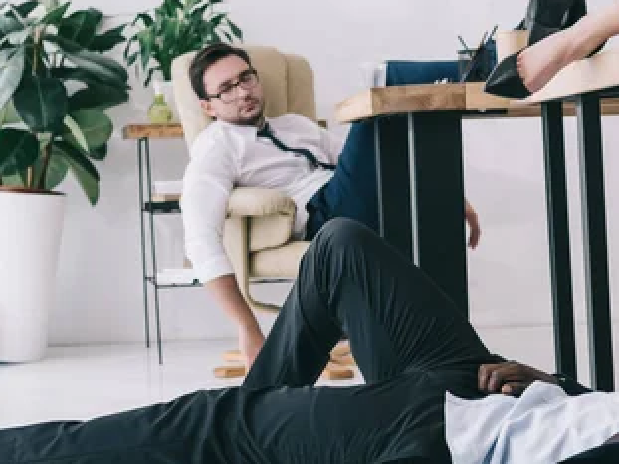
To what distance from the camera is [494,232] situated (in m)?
4.85

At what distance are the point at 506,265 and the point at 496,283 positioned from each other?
0.08 m

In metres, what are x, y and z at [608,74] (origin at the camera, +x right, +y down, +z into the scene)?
(0.50, -0.26, 2.10)

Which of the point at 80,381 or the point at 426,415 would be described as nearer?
the point at 426,415

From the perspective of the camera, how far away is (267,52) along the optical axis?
4129 millimetres

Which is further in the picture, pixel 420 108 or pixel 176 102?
pixel 176 102

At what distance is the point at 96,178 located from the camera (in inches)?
178

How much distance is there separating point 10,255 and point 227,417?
2.59m

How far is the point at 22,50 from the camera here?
4.19 metres

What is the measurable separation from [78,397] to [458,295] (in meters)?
1.23

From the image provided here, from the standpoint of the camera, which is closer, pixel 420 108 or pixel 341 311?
pixel 341 311

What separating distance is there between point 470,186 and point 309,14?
2.90 feet

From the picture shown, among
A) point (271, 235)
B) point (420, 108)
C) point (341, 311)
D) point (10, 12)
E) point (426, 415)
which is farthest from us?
point (10, 12)

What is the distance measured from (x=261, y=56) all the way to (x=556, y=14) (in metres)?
1.84

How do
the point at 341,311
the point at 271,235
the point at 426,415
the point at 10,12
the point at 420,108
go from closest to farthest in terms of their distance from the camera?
the point at 426,415 < the point at 341,311 < the point at 420,108 < the point at 271,235 < the point at 10,12

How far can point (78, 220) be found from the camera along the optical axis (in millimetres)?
4744

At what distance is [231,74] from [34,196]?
3.11 ft

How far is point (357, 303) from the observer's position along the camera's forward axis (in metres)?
2.02

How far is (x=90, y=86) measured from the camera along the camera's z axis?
4438 millimetres

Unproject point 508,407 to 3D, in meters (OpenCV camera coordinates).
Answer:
(0.27, 0.24, 1.72)

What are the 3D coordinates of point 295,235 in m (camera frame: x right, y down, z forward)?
(-0.04, 0.01, 3.63)

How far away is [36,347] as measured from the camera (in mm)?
4382

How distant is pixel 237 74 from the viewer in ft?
12.2
